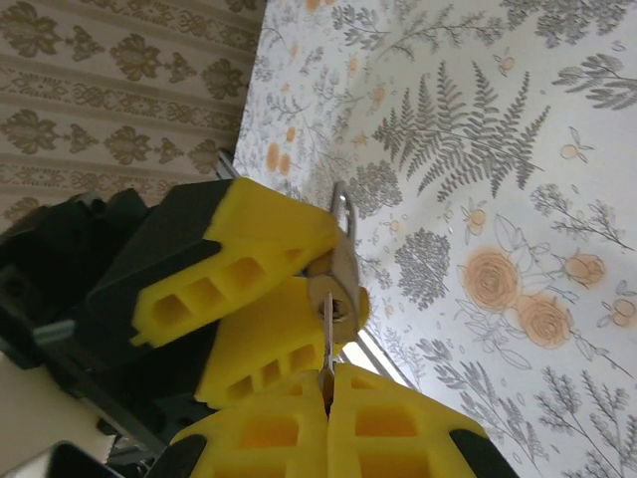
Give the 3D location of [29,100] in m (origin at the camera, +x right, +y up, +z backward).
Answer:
(-0.425, 0.202, -0.559)

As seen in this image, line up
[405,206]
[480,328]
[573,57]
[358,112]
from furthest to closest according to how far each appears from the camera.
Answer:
[358,112] > [405,206] > [480,328] > [573,57]

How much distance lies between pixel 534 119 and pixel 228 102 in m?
0.573

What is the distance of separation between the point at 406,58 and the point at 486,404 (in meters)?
0.273

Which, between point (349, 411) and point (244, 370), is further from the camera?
point (244, 370)

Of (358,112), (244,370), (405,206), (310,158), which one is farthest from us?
(310,158)

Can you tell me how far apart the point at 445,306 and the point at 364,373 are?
0.714ft

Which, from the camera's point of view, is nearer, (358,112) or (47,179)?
(358,112)

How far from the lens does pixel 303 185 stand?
465 millimetres

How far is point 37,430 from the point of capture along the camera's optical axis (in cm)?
11.2

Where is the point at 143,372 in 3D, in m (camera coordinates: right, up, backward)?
(-0.062, -0.047, -0.134)

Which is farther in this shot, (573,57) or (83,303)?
(573,57)

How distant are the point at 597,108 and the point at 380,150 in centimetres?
17.3

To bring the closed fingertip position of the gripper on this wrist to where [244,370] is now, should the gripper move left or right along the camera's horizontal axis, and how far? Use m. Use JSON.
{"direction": "left", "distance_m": 0.027}

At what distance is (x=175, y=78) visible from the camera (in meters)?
0.634

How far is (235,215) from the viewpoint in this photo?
0.365 ft

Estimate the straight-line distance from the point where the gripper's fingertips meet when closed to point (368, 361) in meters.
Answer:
0.280

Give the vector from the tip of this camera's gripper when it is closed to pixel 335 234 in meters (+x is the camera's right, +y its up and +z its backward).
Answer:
(0.003, 0.037, -0.025)

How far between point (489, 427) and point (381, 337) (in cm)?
11.3

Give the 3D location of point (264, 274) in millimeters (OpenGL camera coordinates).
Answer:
(-17, -10, -114)

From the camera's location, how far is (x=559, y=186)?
22.0 centimetres

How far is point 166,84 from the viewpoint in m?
0.632

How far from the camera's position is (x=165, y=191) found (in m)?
0.721

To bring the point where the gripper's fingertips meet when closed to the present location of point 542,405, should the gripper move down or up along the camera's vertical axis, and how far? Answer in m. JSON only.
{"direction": "down", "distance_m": 0.062}

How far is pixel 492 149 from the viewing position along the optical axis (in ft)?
0.842

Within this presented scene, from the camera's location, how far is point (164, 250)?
0.342 ft

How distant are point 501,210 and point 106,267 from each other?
0.225 meters
